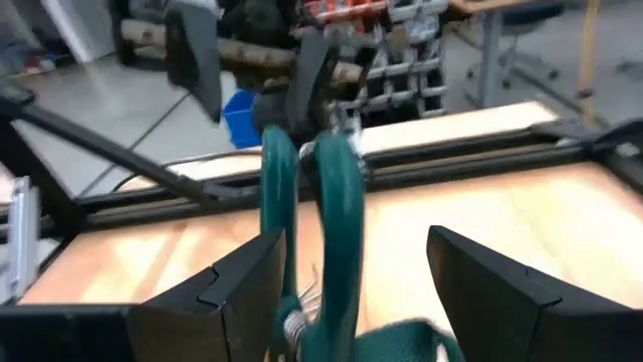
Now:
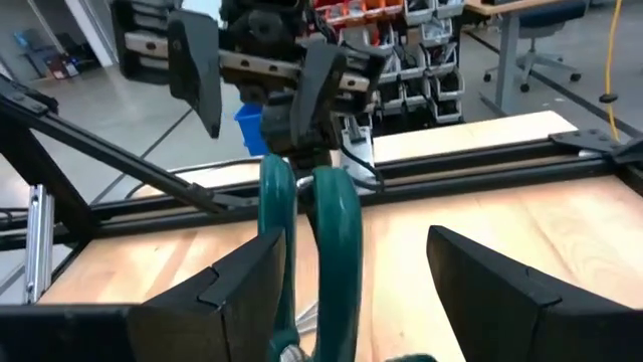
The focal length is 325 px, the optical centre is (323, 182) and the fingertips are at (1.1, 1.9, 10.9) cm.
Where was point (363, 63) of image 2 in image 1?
[355, 54]
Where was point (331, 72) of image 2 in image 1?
[325, 61]
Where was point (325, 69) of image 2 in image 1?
[320, 58]
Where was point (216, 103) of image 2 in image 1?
[216, 89]
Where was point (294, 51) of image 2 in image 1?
[289, 41]
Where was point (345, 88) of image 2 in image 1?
[337, 79]
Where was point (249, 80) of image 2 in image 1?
[246, 68]
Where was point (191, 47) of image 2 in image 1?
[189, 34]
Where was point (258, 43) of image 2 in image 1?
[255, 31]
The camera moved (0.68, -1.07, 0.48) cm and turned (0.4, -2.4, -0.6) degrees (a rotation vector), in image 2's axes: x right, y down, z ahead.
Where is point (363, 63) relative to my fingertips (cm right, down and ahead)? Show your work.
In image 1: (355, 54)
Lens distortion: small
Without the rotation = (355, 54) rotated by (-0.4, 2.4, 0.6) degrees = (370, 56)
Shift in x = 370 - 363 = 7 px, too small to triangulate
Estimated depth ≈ 25.0 cm
Right of the camera = (x - centre x) × depth / focal length = (363 - 323) × 25.0 / 325 = 3.1 cm
Down from the camera = (y - centre y) × depth / focal length = (63 - 182) × 25.0 / 325 = -9.2 cm
From the fingertips = (right, down, depth) - fingertips = (3.1, -9.2, 25.0) - (1.1, 1.9, 10.9) = (2.0, -11.1, 14.1) cm
Between the fingers? no
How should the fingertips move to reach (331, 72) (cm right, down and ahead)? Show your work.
In image 1: (325, 61)
Lens distortion: small, but the point shifts too little to triangulate reliably
Estimated depth ≈ 22.1 cm
Right of the camera = (x - centre x) × depth / focal length = (331 - 323) × 22.1 / 325 = 0.5 cm
Down from the camera = (y - centre y) × depth / focal length = (72 - 182) × 22.1 / 325 = -7.5 cm
From the fingertips = (right, down, depth) - fingertips = (0.5, -7.5, 22.1) - (1.1, 1.9, 10.9) = (-0.6, -9.4, 11.2) cm
Between the fingers? no
